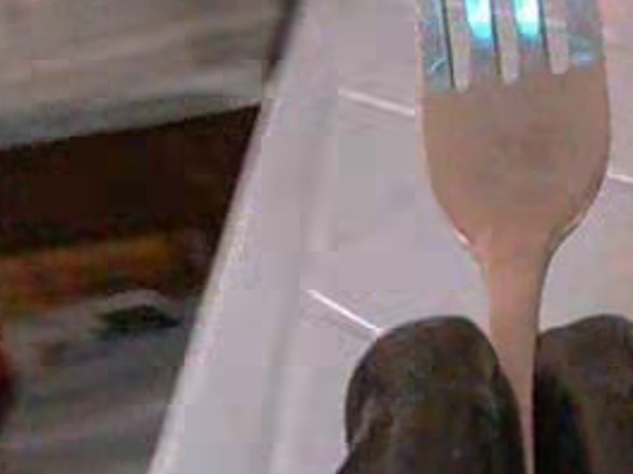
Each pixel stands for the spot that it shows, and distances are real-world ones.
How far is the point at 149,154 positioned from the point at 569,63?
1.271ft

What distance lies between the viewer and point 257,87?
46.1 cm

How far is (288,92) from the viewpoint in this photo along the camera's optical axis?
430 millimetres

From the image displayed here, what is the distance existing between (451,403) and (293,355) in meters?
0.183

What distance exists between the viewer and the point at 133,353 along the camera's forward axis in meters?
1.054

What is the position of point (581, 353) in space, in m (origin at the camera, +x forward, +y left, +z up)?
(0.088, -0.025, -0.011)

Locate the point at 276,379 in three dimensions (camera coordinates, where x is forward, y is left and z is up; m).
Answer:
(0.250, 0.010, -0.037)

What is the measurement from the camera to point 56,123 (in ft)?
1.569

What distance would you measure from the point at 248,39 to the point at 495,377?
43.4 centimetres

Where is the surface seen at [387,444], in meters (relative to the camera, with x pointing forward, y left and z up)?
(0.073, -0.005, -0.016)

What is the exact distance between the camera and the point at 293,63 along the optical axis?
0.464 m

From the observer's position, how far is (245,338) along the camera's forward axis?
10.58 inches

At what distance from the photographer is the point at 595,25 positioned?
12.2 centimetres

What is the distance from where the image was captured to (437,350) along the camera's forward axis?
86 mm

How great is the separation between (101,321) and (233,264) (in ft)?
2.599

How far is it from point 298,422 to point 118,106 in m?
0.275

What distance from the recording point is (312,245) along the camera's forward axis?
306 millimetres
